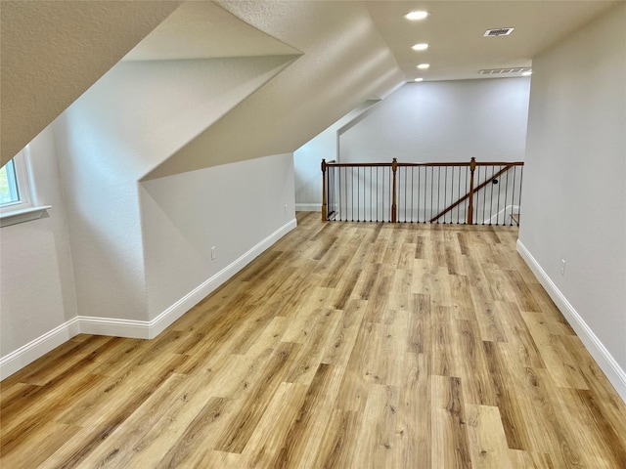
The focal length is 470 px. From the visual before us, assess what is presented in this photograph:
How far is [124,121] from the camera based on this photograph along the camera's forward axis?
313 cm

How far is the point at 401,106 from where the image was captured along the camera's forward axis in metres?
8.83

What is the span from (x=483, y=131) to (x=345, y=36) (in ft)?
19.9

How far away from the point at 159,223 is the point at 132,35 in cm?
200

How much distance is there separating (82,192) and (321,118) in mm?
3314

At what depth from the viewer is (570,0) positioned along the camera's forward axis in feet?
9.46

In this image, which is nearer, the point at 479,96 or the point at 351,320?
the point at 351,320

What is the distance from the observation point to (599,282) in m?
3.05

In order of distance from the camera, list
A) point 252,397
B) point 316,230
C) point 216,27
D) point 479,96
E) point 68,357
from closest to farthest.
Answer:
point 216,27 < point 252,397 < point 68,357 < point 316,230 < point 479,96

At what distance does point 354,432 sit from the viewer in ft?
7.77

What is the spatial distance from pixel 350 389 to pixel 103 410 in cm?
137

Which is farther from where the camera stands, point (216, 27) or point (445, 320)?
point (445, 320)

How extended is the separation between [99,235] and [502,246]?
4.60m

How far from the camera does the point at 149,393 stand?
2.75 metres

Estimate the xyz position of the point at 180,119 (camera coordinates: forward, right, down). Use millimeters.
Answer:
(3074, -858, -744)

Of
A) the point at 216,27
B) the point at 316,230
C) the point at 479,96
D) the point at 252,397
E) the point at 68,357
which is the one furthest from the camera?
the point at 479,96

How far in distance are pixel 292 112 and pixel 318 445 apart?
3.13 metres

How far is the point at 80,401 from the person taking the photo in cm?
268

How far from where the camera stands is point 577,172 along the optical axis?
3564 millimetres

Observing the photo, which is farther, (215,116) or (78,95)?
(215,116)

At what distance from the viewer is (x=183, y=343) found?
11.1ft

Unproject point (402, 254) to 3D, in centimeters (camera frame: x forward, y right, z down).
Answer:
(562, 106, 24)

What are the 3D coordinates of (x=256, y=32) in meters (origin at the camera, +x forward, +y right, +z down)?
(2.30, -0.27, -0.98)
